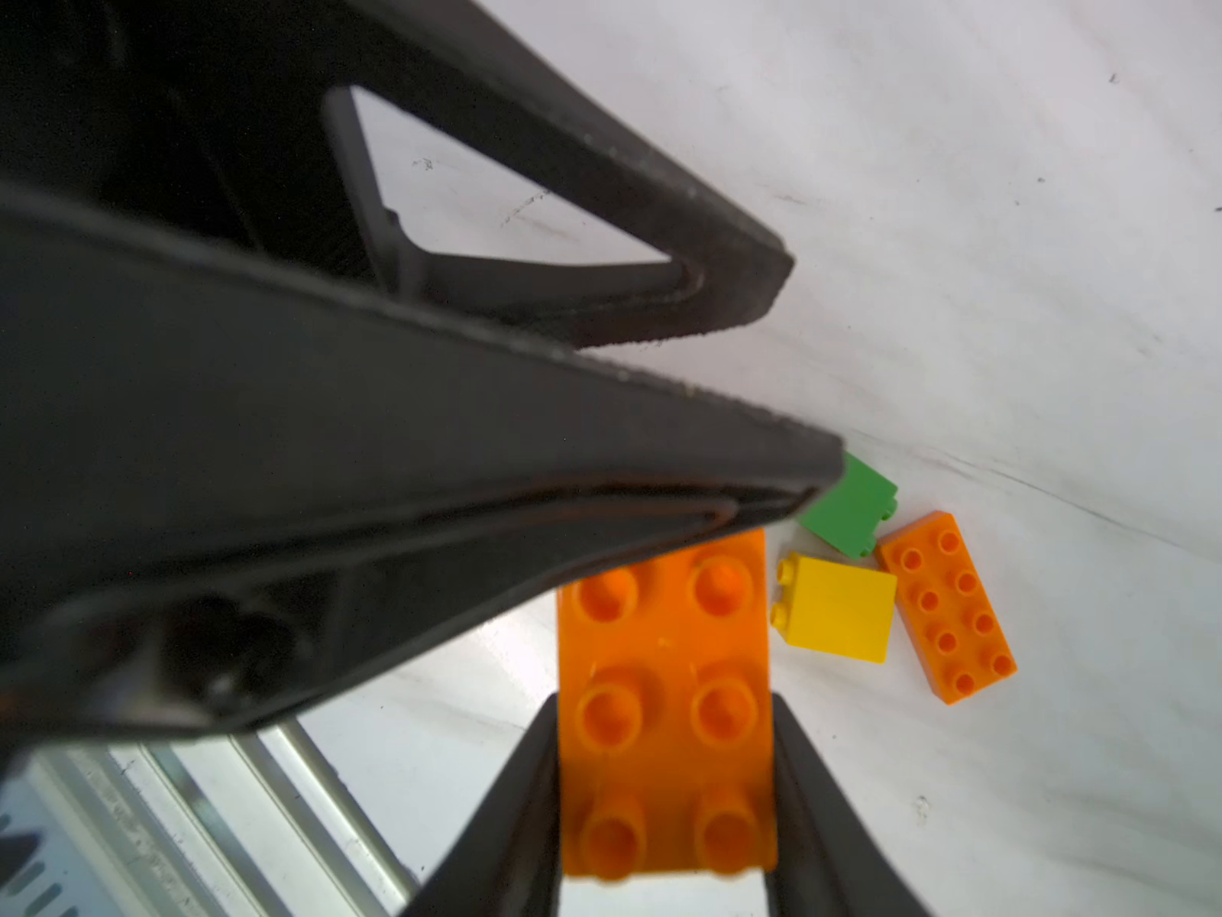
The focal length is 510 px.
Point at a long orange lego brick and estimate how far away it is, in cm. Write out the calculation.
Position in the image: (664, 636)
Endpoints: (560, 710), (770, 702)
Size in pixels = √((770 - 560)² + (710 - 702)²) = 210 px
True size ≈ 3.2 cm
Depth = focal length · true size / size in pixels = 510 · 3.2 / 210 = 7.8 cm
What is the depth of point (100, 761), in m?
0.202
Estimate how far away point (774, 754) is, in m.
0.079
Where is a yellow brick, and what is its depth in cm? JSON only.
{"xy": [838, 607], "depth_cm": 19.4}
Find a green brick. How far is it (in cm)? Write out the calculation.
Position in the image: (850, 508)
Endpoints: (829, 544), (878, 473)
Size in pixels = √((878 - 829)² + (544 - 473)²) = 86 px
True size ≈ 3.2 cm
Depth = focal length · true size / size in pixels = 510 · 3.2 / 86 = 19.0 cm
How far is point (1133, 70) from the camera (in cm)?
22.1
